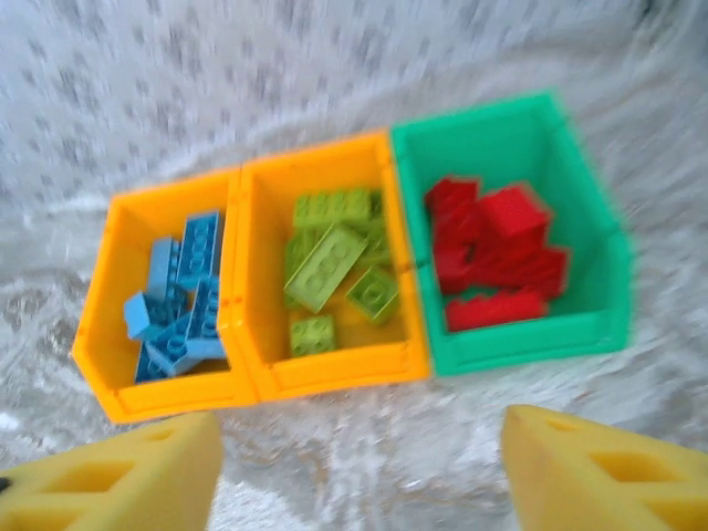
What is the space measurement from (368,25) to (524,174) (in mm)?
222

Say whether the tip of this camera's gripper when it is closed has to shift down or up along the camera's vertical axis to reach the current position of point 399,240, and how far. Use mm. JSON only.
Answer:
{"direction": "up", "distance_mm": 52}

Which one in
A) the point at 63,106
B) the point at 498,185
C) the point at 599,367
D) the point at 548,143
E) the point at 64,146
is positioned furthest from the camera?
the point at 64,146

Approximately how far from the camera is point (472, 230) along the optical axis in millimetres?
311

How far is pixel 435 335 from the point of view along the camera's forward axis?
0.268m

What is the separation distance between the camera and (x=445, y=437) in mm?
290

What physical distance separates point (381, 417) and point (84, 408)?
0.258 metres

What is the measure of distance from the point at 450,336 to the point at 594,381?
105mm

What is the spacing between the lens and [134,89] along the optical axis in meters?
0.437

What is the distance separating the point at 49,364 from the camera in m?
0.398

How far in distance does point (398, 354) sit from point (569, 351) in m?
0.106

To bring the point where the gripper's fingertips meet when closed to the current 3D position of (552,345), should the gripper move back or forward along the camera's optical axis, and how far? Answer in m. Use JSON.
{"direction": "forward", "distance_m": 0.174}

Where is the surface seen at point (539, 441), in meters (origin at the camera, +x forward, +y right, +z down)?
(0.076, 0.033, 0.031)

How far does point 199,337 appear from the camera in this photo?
1.018 feet

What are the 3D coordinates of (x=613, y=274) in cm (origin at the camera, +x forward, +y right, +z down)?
(24.8, 14.9, 0.5)

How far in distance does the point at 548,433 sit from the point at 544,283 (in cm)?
24.4

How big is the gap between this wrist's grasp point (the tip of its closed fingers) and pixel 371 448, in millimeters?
224

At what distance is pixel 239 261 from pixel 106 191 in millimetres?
298

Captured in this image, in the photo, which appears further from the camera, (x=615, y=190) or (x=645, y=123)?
(x=645, y=123)

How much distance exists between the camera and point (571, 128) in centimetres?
29.0

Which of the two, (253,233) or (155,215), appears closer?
(253,233)

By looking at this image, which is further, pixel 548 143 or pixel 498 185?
pixel 498 185

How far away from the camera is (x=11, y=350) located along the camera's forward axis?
41.7 centimetres

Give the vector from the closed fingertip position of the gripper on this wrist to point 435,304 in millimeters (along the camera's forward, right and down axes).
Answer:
(167, 47, -12)

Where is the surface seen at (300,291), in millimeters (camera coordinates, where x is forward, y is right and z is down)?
(334, -43, 20)

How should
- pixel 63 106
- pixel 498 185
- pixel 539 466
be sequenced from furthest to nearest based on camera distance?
pixel 63 106
pixel 498 185
pixel 539 466

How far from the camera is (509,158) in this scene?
345mm
